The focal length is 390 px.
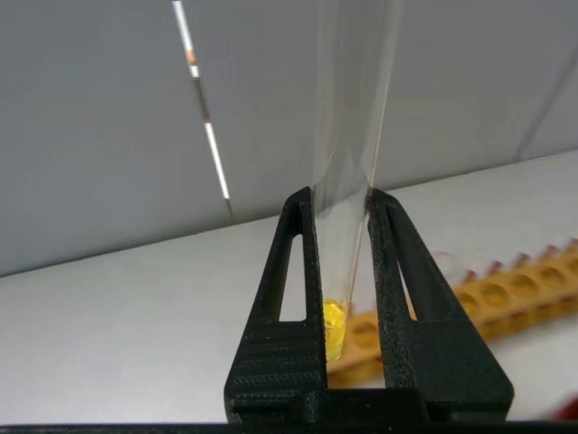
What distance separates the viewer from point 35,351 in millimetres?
413

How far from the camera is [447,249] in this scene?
454 mm

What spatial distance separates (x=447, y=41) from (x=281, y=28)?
0.549 ft

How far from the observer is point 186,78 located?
1.119ft

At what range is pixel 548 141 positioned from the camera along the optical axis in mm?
520

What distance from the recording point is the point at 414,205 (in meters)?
0.498

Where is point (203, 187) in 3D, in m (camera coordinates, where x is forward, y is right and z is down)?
(0.447, -0.096, -0.034)

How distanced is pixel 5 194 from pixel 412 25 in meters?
0.415

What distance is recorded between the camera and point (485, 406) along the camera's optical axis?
63mm

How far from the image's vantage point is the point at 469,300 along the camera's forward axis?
32.5cm

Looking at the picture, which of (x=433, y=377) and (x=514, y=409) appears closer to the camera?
(x=433, y=377)

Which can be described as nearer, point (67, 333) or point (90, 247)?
point (67, 333)

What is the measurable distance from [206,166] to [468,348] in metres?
0.383

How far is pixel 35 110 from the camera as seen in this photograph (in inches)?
12.88

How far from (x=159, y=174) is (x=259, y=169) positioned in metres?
0.107

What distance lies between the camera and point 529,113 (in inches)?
18.53

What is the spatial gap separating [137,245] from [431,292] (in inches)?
18.21

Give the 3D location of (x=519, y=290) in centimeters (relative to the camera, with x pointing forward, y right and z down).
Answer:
(33.1, 20.4, 6.5)

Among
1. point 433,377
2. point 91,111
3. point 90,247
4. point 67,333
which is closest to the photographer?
point 433,377

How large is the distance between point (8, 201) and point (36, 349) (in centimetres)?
15.4

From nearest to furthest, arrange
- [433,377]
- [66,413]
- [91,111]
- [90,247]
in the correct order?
[433,377], [91,111], [66,413], [90,247]

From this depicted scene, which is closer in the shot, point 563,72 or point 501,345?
point 501,345

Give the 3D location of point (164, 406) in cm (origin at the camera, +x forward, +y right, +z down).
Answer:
(37.1, -11.6, 17.8)
